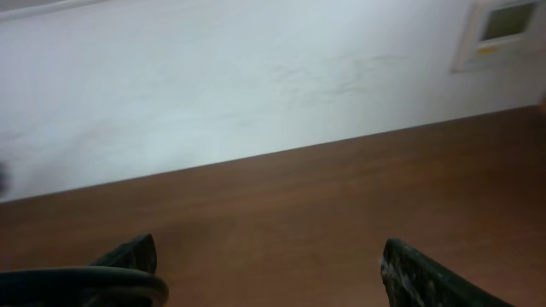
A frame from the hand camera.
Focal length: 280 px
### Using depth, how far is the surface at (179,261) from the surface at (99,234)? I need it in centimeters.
Approx. 20 centimeters

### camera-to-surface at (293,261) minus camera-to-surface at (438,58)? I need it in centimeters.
Approx. -7 centimeters

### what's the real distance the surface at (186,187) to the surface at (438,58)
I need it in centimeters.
Approx. 57 centimeters

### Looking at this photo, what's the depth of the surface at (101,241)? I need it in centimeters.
Approx. 54 centimeters

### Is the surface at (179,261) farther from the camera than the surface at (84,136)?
No

